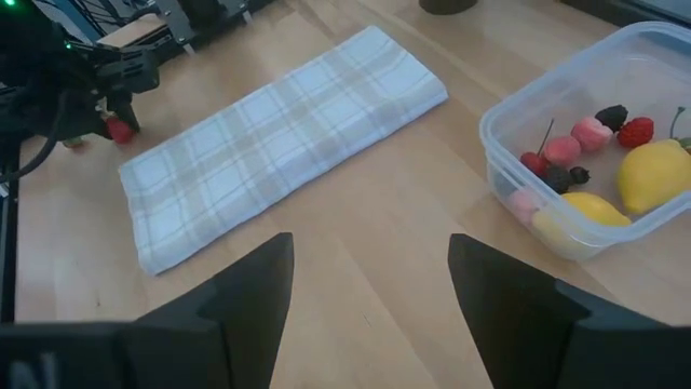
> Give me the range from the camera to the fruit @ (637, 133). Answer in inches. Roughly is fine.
Around 11 inches
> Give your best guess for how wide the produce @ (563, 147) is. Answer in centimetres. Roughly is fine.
Around 3 centimetres
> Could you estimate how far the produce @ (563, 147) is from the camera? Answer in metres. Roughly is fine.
Around 0.30 metres
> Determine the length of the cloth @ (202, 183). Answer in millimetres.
Around 356 millimetres
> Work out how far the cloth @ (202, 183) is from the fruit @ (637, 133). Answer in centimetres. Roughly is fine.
Around 42 centimetres
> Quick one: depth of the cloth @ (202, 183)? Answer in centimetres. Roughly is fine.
Around 38 centimetres
